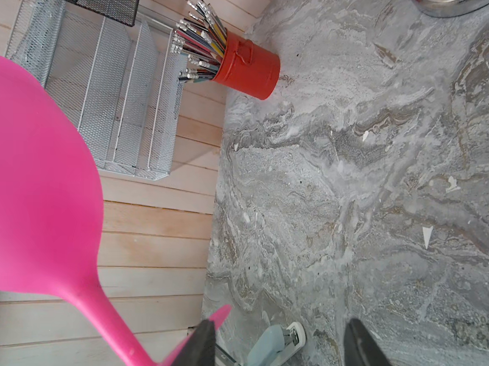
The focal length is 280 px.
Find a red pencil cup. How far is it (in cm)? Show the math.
Position in the image: (251, 65)
Endpoints: (224, 57), (278, 78)
Apparent size = √((278 - 224)² + (78 - 57)²) = 58 px
Real size ≈ 10.9 cm
Distance from the camera = focal length × real size / apparent size = 280 × 10.9 / 58 = 52.6 cm
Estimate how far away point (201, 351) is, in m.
0.079
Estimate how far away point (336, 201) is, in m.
0.369
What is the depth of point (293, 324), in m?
0.387
